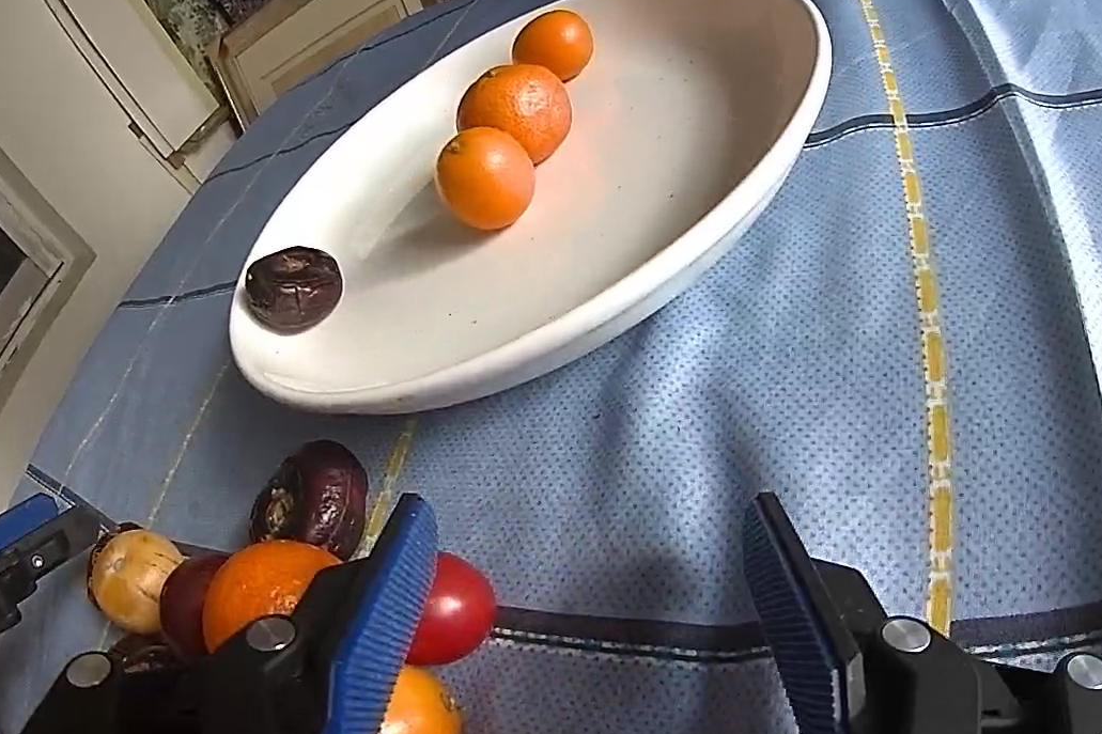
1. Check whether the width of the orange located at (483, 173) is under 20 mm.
no
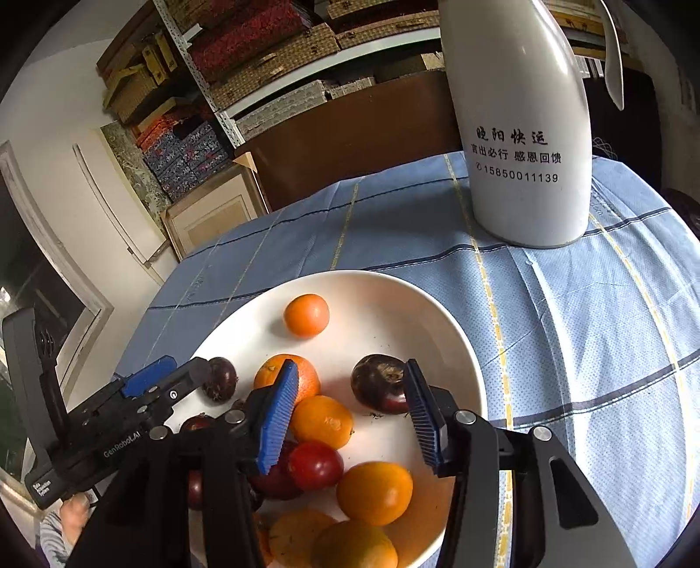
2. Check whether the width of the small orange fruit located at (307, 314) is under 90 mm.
yes
